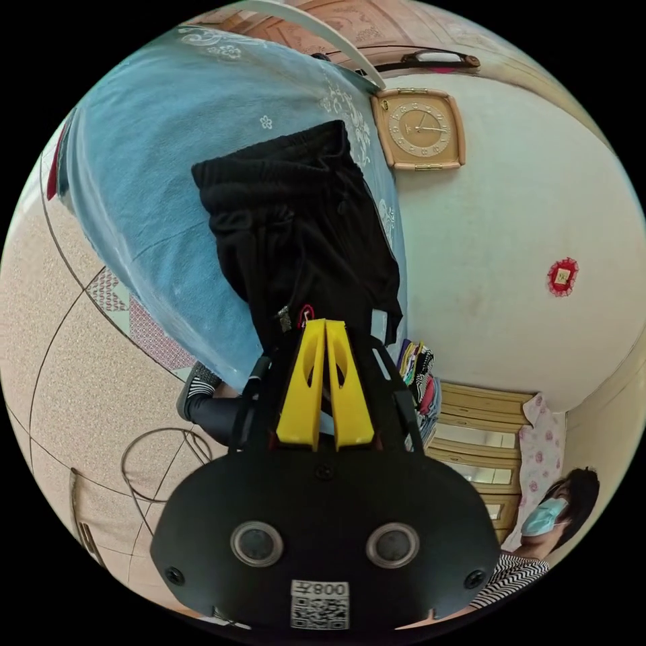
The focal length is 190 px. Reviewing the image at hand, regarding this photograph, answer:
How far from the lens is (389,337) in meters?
1.010

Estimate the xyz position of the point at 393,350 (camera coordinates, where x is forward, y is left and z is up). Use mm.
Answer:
(1220, -458, -141)

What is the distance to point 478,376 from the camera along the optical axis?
1714mm

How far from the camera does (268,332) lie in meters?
0.230

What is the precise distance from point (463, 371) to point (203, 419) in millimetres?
2366

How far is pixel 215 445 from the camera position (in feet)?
2.625

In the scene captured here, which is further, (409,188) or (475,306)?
(475,306)

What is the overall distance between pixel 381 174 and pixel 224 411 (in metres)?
1.026

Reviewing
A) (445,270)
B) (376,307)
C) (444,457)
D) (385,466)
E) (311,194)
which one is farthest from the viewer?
(444,457)

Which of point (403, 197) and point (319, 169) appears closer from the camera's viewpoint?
point (319, 169)

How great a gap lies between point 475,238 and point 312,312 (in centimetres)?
116.1

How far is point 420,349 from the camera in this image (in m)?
1.493

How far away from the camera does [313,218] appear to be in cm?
26.8

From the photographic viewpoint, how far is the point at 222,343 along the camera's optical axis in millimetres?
218

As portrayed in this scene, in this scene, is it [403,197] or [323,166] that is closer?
[323,166]

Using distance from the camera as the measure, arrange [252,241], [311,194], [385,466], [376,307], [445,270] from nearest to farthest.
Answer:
[385,466] → [252,241] → [311,194] → [376,307] → [445,270]

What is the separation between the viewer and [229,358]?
0.241 metres

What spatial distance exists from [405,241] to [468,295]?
61.3 cm

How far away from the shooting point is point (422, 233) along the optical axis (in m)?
0.986

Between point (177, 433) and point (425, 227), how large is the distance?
173.8cm

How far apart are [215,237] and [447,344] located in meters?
1.944

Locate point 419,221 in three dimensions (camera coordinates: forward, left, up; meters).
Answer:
(0.939, -0.559, 0.646)

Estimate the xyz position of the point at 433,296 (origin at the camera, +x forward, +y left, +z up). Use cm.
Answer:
(129.8, -82.6, 25.2)
